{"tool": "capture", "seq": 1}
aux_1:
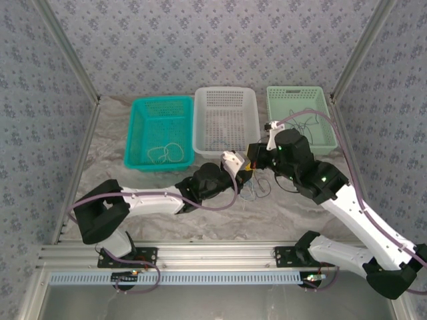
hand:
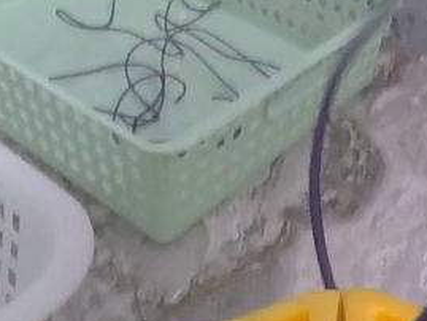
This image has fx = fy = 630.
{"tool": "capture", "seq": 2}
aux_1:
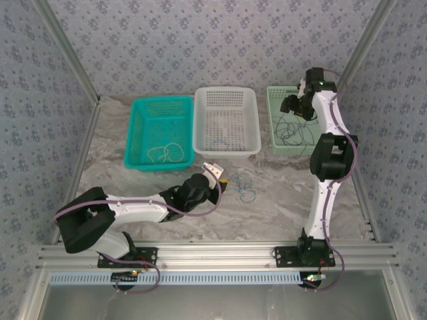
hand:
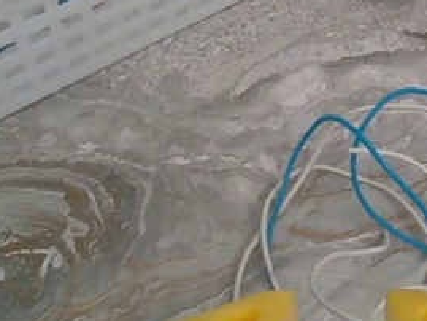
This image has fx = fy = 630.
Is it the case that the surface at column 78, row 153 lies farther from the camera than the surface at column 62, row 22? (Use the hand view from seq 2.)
Yes
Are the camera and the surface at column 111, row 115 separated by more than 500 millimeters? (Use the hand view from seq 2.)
No
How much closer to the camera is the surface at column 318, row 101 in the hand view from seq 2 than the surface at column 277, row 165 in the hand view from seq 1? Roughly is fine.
188 millimeters
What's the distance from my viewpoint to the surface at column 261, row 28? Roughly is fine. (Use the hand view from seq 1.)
560 millimeters
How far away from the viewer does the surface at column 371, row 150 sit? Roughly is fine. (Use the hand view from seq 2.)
225 millimeters
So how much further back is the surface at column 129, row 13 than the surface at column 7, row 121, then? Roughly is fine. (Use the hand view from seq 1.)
150 millimeters
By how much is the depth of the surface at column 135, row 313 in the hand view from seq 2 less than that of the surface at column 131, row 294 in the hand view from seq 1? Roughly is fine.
146 millimeters
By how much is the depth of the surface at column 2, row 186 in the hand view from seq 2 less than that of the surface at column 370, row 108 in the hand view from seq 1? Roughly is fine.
246 millimeters
